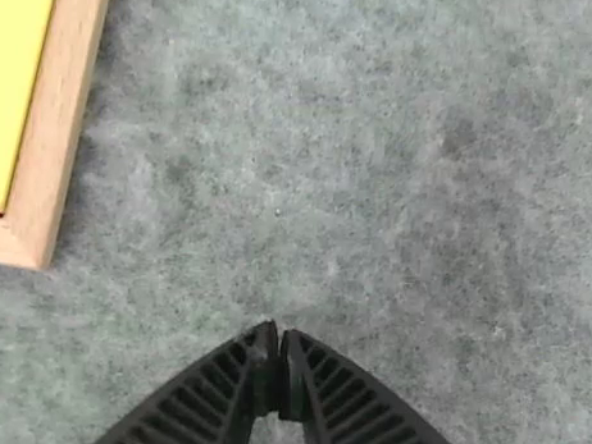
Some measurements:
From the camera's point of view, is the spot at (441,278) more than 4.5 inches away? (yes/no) yes
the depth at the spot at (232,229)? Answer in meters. 0.146 meters
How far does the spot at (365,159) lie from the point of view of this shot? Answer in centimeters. 15.7 centimeters
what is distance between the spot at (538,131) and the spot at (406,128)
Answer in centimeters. 4.1 centimeters
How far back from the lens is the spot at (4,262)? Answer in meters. 0.131 meters
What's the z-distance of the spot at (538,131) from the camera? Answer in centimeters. 17.0 centimeters
